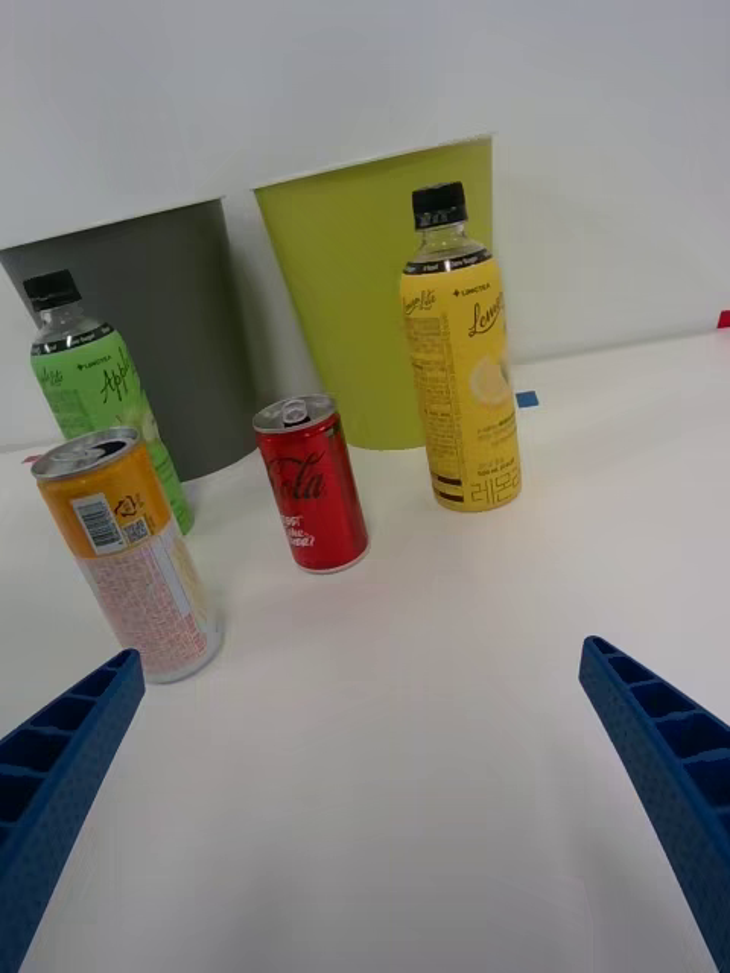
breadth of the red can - 5.0 cm
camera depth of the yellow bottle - 34.4 cm
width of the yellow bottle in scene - 5.8 cm
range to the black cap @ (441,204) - 33.7 cm
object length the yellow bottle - 20.6 cm
